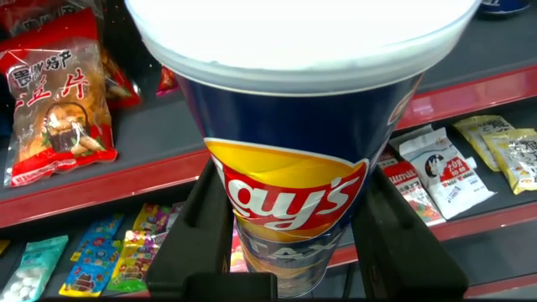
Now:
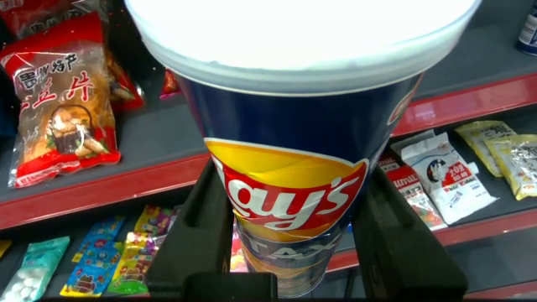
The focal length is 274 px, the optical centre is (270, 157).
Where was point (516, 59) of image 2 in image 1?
[514, 53]
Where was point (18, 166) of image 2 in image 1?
[13, 165]
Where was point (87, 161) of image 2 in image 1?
[83, 159]
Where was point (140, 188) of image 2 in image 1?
[138, 185]
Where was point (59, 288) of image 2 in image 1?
[58, 287]
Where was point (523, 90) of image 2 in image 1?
[522, 83]
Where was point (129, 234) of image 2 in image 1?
[128, 232]
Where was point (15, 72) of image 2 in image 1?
[9, 70]
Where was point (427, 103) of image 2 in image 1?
[425, 98]
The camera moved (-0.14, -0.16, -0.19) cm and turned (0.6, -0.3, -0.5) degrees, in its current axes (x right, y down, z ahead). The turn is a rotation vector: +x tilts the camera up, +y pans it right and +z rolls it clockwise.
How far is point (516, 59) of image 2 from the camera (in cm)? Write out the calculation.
In image 1: (514, 53)
Lens distortion: small
With the camera's turn undone = (514, 53) rotated by (-0.6, 0.3, 0.5) degrees = (517, 58)
Shift in x = 517 − 516 = 1 px, too small to triangulate
Depth by eye ≈ 36.0 cm
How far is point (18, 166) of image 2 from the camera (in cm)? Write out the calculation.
In image 1: (13, 165)
Lens distortion: small
With the camera's turn undone = (13, 165) rotated by (-0.6, 0.3, 0.5) degrees = (16, 166)
Shift in x = 16 − 18 = -2 px, too small to triangulate
Depth by eye ≈ 41.1 cm
